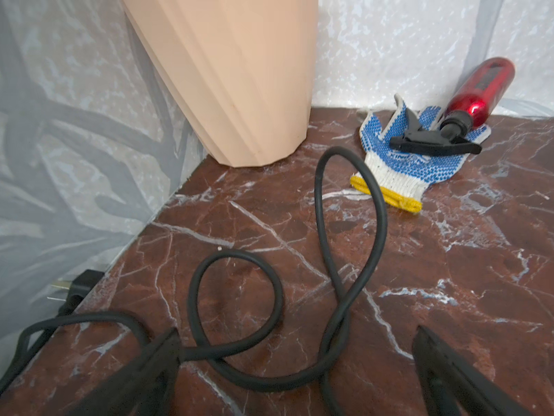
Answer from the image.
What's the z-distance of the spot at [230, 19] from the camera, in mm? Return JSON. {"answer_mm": 186}
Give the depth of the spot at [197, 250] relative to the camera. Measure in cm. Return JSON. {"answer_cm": 23.5}
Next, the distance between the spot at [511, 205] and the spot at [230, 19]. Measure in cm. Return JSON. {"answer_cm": 29.9}
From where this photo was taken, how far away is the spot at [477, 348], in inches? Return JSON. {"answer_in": 5.7}
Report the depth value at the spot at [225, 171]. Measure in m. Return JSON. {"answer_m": 0.312}
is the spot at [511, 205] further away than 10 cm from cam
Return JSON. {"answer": true}
